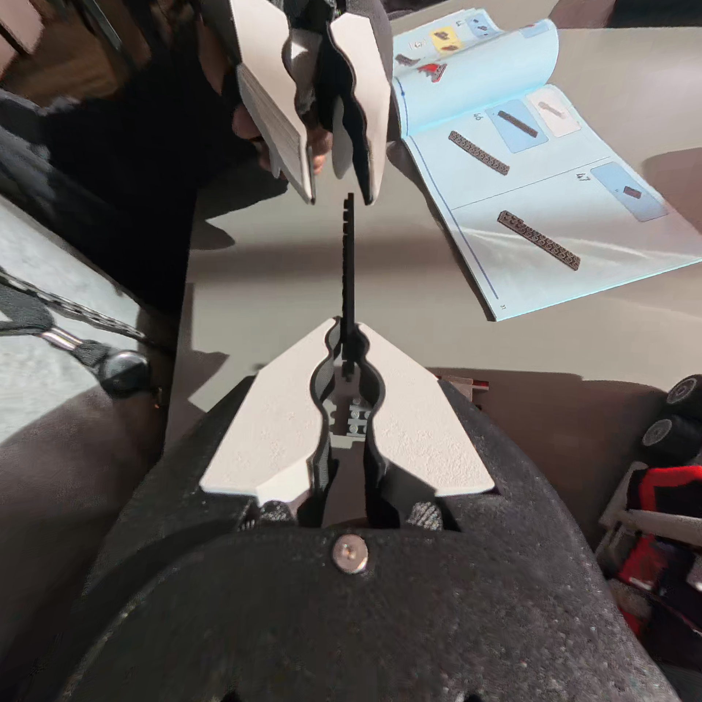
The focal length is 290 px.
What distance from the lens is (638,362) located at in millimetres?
154

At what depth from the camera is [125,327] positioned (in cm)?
21.1

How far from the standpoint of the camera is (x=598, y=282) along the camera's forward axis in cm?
17.5

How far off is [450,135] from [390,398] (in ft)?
0.853

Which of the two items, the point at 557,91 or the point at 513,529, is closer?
the point at 513,529

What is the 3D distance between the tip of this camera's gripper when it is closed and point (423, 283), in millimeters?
77

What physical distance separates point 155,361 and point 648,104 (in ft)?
1.368

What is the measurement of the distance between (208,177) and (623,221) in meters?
0.348

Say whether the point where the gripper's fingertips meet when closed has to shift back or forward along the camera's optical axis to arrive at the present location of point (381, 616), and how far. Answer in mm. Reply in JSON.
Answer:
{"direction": "back", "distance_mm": 109}

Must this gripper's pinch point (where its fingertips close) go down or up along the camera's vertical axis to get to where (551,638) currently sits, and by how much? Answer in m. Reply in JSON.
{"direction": "down", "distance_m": 0.056}

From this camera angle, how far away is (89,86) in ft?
8.798

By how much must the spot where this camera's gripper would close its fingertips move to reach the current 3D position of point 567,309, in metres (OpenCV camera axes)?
(0.129, -0.010, 0.020)

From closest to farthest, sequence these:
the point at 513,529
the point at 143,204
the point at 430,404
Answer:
the point at 513,529 < the point at 430,404 < the point at 143,204

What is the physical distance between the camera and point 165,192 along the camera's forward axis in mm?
290

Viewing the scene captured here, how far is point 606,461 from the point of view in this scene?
5.52 inches

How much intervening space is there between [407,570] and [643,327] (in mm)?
193

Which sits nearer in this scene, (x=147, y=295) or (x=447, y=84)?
(x=447, y=84)

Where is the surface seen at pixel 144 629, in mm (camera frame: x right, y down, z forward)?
(-29, 40, 42)

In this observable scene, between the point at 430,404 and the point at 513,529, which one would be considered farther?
the point at 430,404

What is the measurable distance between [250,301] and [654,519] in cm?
23.8

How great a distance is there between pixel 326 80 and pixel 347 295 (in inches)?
5.42

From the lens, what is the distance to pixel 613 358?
0.516ft

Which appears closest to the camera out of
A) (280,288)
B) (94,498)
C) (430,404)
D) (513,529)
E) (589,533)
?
(513,529)

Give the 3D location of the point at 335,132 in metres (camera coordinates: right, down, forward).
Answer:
(-0.010, -0.138, 0.186)

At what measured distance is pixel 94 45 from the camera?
10.059 ft

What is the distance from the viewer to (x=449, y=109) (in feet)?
0.814

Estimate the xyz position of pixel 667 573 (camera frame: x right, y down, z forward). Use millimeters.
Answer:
(95, 67, 89)
